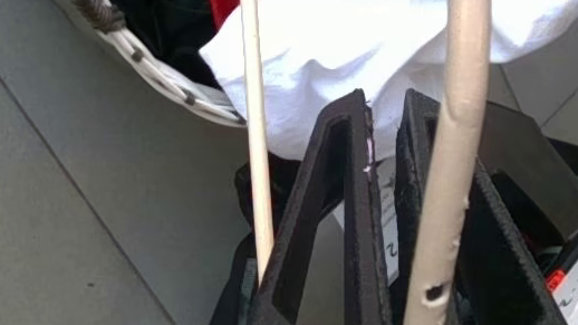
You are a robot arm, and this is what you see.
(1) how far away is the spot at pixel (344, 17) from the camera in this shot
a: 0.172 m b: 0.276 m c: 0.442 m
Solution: c: 0.442 m
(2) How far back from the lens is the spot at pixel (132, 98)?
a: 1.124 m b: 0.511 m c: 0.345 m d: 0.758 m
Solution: d: 0.758 m
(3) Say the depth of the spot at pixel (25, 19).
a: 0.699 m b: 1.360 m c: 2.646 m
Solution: a: 0.699 m
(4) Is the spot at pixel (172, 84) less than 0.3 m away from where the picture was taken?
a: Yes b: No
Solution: b: No
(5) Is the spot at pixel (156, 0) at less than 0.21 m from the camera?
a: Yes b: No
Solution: b: No
